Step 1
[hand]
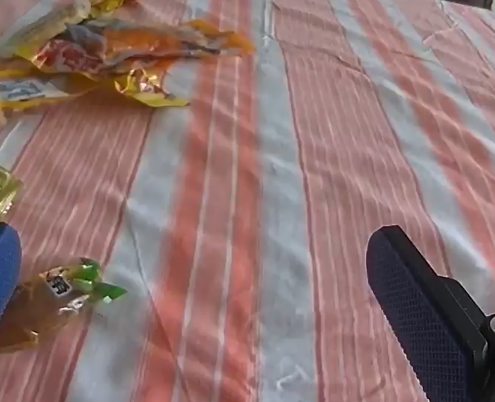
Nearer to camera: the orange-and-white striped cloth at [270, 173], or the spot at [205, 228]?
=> The spot at [205, 228].
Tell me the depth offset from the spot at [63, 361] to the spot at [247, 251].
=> The gap is 6.2 centimeters.
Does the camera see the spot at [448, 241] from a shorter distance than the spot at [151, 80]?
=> yes
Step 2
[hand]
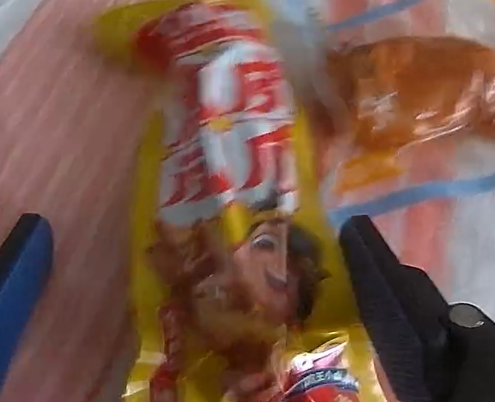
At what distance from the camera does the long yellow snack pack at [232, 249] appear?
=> The long yellow snack pack at [232, 249] sits about 9.9 centimeters away.
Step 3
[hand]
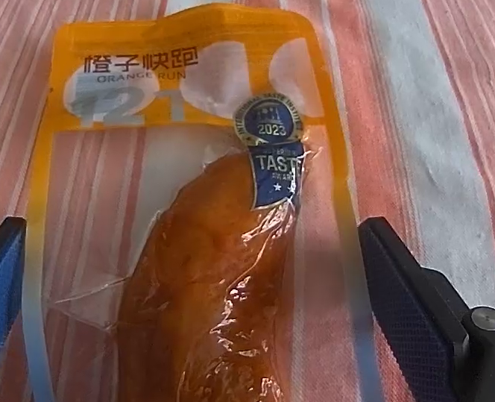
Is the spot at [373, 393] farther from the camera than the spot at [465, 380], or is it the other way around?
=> The spot at [373, 393], I'd say.
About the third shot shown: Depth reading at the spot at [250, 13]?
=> Approximately 14.6 centimeters.
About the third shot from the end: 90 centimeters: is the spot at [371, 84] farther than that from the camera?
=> no
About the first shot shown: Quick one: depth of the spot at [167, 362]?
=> Its depth is about 19.1 centimeters.
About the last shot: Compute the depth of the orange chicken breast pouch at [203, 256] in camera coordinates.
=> About 10.1 centimeters from the camera.
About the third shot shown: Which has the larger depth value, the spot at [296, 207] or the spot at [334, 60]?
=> Looks like the spot at [334, 60].
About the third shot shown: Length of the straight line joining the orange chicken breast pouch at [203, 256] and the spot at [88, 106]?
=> approx 6.5 centimeters
